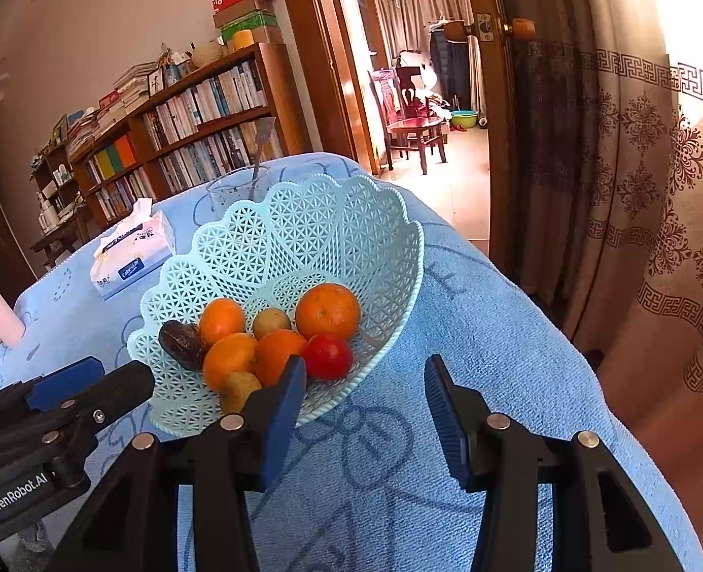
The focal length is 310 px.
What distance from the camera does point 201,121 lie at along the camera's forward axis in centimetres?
113.9

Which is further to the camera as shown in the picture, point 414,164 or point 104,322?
point 414,164

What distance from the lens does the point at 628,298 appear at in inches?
22.06

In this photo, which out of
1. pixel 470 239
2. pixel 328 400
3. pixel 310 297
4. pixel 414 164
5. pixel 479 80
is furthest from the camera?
pixel 479 80

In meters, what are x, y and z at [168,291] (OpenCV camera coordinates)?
(-0.153, 0.005, 0.230)

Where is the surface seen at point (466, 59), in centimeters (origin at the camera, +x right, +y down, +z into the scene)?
(156.3, -312.3, 325.4)

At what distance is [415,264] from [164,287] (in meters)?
0.202

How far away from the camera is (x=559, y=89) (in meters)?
0.573

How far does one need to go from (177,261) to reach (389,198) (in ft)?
0.607

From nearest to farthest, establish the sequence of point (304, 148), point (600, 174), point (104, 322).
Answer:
point (104, 322) → point (600, 174) → point (304, 148)

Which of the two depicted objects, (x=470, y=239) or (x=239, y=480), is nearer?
(x=239, y=480)

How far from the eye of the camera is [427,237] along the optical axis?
0.756 ft

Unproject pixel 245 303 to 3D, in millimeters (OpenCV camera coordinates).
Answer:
(-90, 14, 253)

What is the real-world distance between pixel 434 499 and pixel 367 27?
4714 millimetres

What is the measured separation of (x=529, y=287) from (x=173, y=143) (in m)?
1.662

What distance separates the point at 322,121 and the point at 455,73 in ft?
11.461

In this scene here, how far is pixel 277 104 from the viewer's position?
3.247 feet

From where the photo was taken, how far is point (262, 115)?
106.6 centimetres

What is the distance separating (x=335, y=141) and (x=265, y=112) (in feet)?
1.180

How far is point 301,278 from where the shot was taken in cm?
25.2

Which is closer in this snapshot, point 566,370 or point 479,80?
point 566,370

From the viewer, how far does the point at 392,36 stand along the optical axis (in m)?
3.617

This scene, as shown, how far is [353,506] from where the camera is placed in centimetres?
12.2
